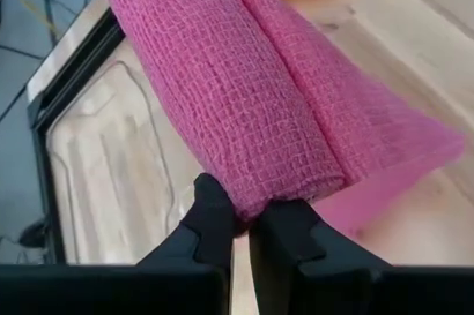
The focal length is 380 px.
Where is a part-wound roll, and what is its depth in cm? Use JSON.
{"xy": [227, 76], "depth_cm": 10.1}
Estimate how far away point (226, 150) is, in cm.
9.7
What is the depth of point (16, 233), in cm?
254.1
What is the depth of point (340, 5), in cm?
40.2
